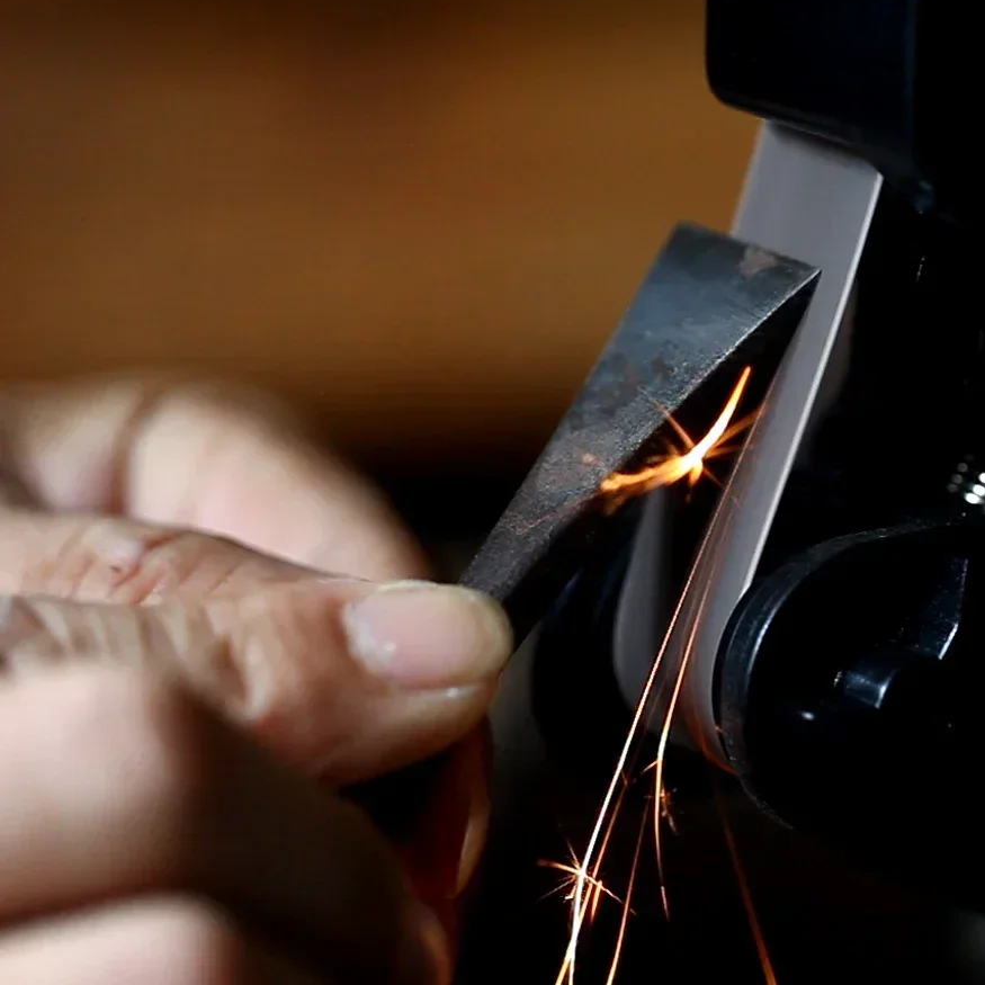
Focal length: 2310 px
| the dark steel blade at column 637, row 401 camera depth | 330mm |
| farther one between the surface at column 580, row 724 and the surface at column 928, row 385 | the surface at column 580, row 724 |
| the surface at column 872, row 304 observed depth | 329mm |
| the surface at column 767, row 670 z-depth | 319mm |
